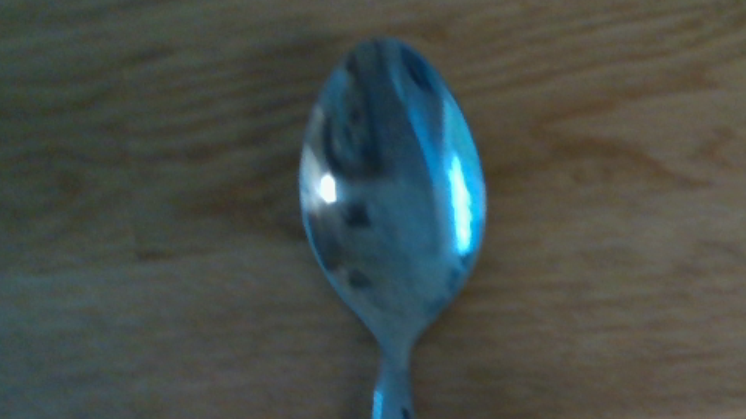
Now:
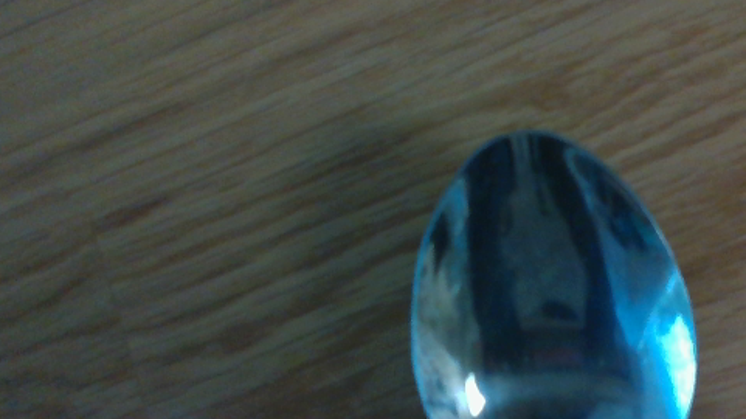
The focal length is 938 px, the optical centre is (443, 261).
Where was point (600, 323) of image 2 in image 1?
[416, 184]
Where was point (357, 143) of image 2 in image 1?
[301, 42]
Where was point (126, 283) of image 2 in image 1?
[132, 105]
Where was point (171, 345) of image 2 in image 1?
[154, 151]
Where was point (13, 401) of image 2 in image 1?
[47, 167]
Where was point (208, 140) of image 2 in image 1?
[203, 20]
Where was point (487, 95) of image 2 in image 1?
[395, 26]
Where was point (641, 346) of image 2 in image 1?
[440, 204]
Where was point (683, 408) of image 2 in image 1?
[462, 250]
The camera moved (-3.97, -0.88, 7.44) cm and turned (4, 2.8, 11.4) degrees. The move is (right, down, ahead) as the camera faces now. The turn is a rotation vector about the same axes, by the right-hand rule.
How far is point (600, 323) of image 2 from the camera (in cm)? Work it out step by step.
Same point in image 1: (416, 184)
Lens distortion: small
With the camera's turn undone = (416, 184) rotated by (-4, -2.8, -11.4) degrees = (362, 261)
Disparity in x = 362 − 600 = -238 px
Pixels from centre = 362 − 443 = -81 px
Depth = (focal length × move right − pixels from centre × move ahead) ÷ disparity = (938 × (-3.97) − (-81) × 7.44) ÷ (-238) = (-3723.86 − (-602.64)) ÷ (-238) = -3121.22 ÷ (-238) = 13.1 cm
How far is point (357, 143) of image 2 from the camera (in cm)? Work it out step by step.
Same point in image 1: (301, 42)
Lens distortion: small
With the camera's turn undone = (301, 42) rotated by (-4, -2.8, -11.4) degrees = (222, 145)
Disparity in x = 222 − 357 = -135 px
Pixels from centre = 222 − 443 = -221 px
Depth = (focal length × move right − pixels from centre × move ahead) ÷ disparity = (938 × (-3.97) − (-221) × 7.44) ÷ (-135) = (-3723.86 − (-1644.24)) ÷ (-135) = -2079.62 ÷ (-135) = 15.4 cm
